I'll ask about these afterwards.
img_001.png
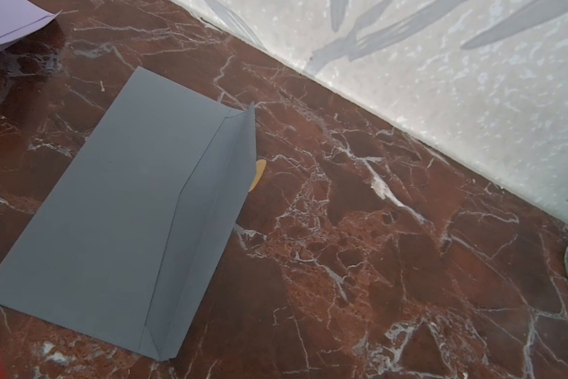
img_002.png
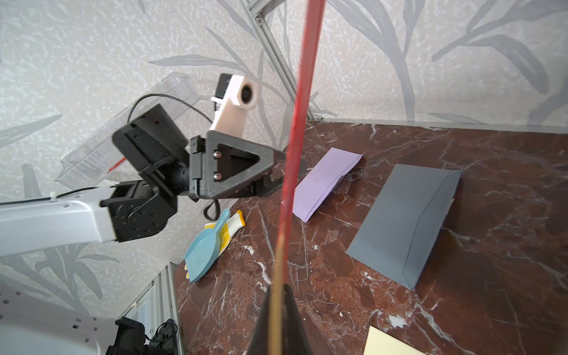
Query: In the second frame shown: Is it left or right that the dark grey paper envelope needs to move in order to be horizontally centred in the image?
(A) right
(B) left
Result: (B)
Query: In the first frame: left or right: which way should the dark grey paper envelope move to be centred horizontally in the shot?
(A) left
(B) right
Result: (B)
